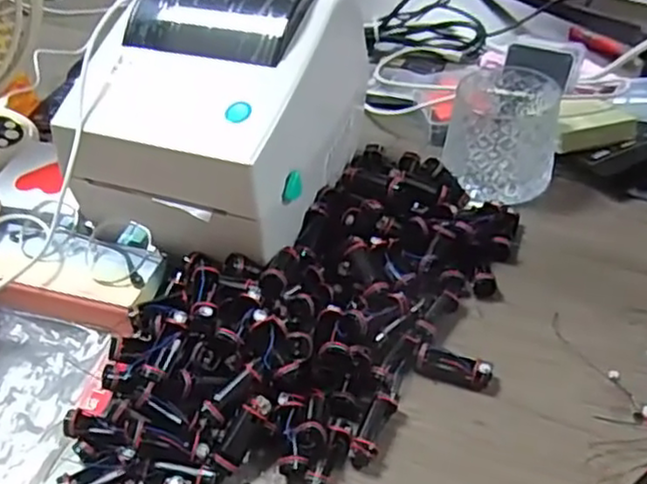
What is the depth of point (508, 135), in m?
0.53
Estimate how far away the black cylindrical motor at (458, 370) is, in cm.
44.2
